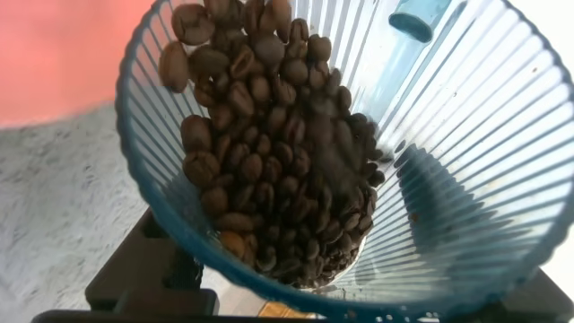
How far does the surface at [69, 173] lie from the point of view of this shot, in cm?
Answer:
17.6 centimetres.
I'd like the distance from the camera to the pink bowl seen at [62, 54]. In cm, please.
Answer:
9.7 centimetres.
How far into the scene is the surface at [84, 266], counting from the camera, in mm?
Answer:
224 millimetres.
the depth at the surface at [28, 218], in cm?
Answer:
16.8 centimetres.
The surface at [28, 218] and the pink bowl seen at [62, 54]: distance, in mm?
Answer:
124 millimetres.
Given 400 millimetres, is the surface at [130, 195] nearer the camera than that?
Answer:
Yep.
